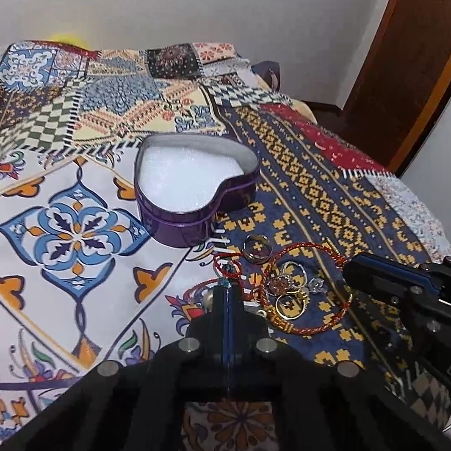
The width across the jewelry at pixel (250, 253) works out to 2.2 cm.
The camera is separated from the purple heart tin by 17.0 cm.
Between the patchwork bedspread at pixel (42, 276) and the jewelry at pixel (250, 253), the one that comes first in depth is the patchwork bedspread.
